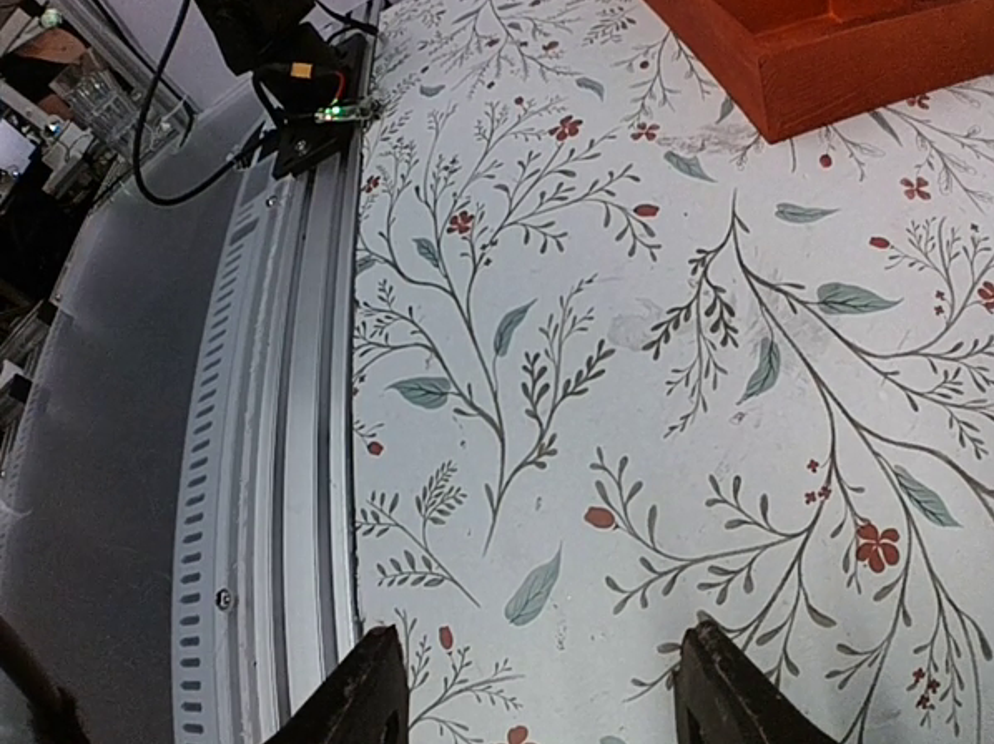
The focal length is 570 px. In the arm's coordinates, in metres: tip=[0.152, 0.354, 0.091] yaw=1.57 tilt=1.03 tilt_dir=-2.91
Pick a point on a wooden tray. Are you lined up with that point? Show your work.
Wooden tray: pixel (810, 45)
Going straight down, the gripper lands at: (637, 654)
Offset right in the image ≈ 0.110 m
Offset up in the image ≈ 0.200 m
Image right, in the arm's axes = (cos(yaw), sin(yaw)) = (cos(1.57), sin(1.57)) = (0.001, 1.000)
Image up, in the arm's axes = (-sin(yaw), cos(yaw)) = (-1.000, 0.001)
Move = offset right × image right + offset up × image up = 0.110 × (0.001, 1.000) + 0.200 × (-1.000, 0.001) = (-0.200, 0.110) m
Target = tip + move = (0.152, 0.354) + (-0.200, 0.110) = (-0.048, 0.464) m
Distance to move = √((-0.200)² + 0.110²) = 0.228 m
Lined up (within 0.02 m)? 0.228 ≥ 0.02, so no
